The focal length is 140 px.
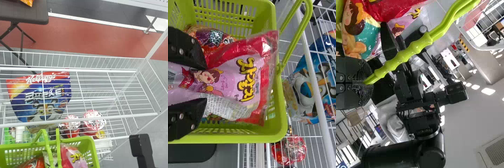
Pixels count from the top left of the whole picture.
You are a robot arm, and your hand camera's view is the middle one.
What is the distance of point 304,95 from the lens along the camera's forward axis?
454mm

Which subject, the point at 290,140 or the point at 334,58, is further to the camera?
the point at 290,140

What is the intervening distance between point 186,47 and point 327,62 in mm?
400

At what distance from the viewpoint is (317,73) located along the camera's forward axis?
0.433 meters

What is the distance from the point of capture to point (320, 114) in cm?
23.6

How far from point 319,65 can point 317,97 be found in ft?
0.707

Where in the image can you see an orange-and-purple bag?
(216, 37)

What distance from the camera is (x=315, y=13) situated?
6.608 feet

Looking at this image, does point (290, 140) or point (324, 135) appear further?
point (290, 140)

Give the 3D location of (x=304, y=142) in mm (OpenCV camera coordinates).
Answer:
(217, 241, 559)

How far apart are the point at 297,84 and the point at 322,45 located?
149 millimetres

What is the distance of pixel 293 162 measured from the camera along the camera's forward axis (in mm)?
551

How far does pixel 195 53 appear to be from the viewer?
0.144 m

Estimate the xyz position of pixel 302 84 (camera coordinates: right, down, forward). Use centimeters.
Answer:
(17.2, 0.1, 46.6)

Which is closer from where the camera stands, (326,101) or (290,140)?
(326,101)

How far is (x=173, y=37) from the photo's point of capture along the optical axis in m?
0.115

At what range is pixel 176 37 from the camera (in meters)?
0.118

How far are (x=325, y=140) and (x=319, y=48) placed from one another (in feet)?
0.972
